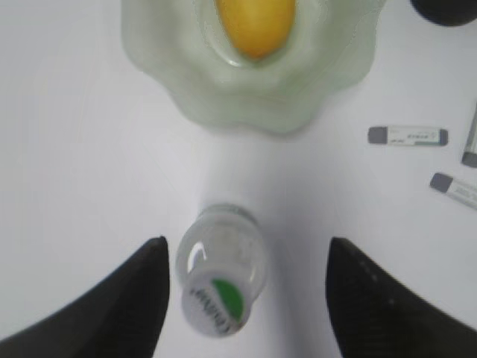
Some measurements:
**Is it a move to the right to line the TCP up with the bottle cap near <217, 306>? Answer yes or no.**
no

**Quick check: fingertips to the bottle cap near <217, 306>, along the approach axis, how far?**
1.2 inches from the fingertips.

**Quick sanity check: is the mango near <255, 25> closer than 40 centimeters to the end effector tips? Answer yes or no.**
yes

